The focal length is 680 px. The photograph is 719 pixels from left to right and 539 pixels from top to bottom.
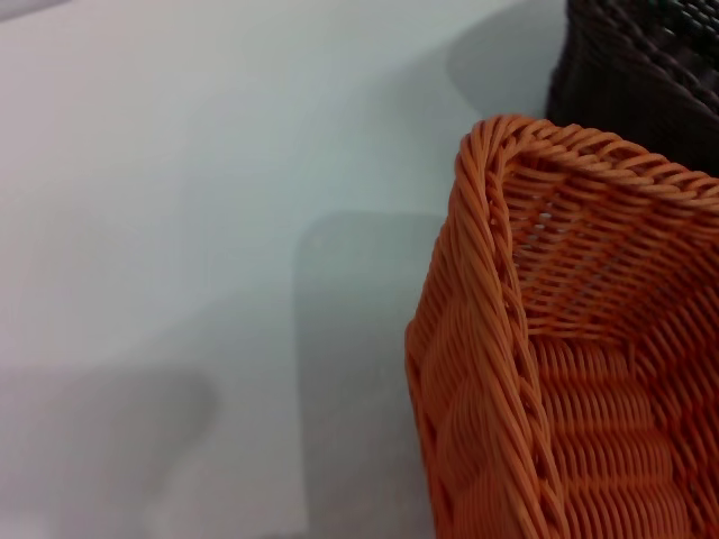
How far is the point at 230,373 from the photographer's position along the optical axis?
0.292 meters

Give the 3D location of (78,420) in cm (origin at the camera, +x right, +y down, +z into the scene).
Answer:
(-10.7, 5.8, 26.9)

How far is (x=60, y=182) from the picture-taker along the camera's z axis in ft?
1.040

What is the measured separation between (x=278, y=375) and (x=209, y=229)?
3.11 inches

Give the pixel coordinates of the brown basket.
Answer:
(640,67)

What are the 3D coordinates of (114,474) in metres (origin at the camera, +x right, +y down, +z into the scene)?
(-0.091, 0.077, 0.263)

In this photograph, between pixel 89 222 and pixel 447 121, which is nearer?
pixel 89 222

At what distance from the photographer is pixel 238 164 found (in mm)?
346

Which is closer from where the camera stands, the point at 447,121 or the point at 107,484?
the point at 107,484

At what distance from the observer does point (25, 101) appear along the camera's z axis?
1.094ft

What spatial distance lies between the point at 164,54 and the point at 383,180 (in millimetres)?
135

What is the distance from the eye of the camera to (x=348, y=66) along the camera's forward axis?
1.319ft

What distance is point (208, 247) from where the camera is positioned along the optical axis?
12.57 inches

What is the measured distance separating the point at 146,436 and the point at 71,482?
0.101ft

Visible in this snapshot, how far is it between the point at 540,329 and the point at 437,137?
0.129 m

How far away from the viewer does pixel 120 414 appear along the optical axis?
27.4 centimetres

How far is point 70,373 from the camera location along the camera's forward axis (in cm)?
27.7
